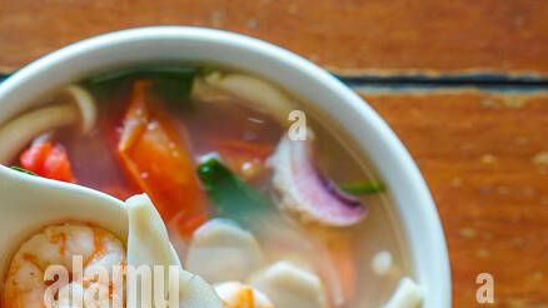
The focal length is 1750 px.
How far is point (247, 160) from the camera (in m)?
0.515
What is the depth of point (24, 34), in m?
0.556
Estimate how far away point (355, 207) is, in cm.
50.9
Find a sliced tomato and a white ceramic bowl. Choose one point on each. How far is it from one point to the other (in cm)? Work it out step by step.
Sliced tomato: pixel (160, 160), depth ≈ 51.0 cm
White ceramic bowl: pixel (324, 110), depth ≈ 49.1 cm
Difference across the image ≈ 4.7 cm
Depth difference = 51.0 - 49.1 = 1.9 cm
Total distance = √(difference across the image² + depth difference²) = √(4.7² + 1.9²) = 5.1 cm
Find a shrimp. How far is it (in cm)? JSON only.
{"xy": [64, 306], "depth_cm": 47.0}
